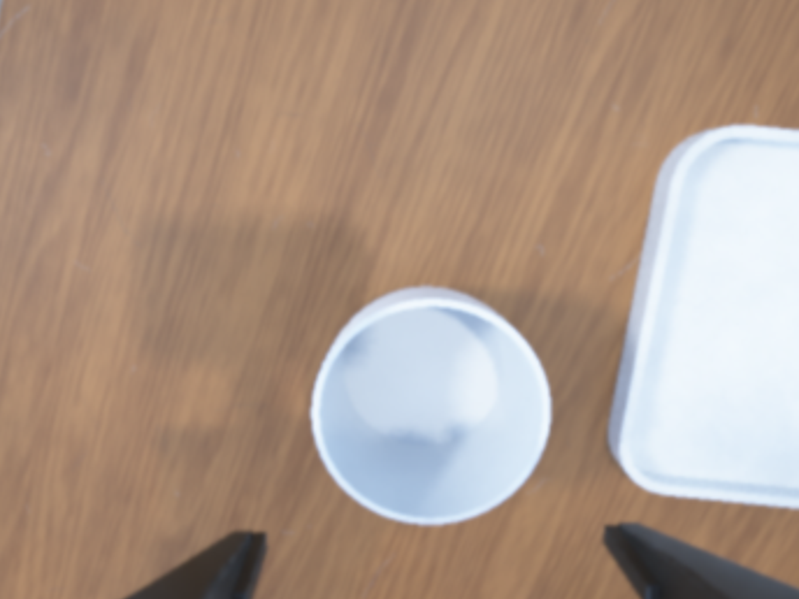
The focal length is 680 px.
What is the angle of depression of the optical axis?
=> 80 deg
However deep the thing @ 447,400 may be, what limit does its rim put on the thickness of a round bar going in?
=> 7 centimetres
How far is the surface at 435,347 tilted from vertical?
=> 90 deg
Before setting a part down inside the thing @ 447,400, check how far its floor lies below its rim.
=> 5 centimetres
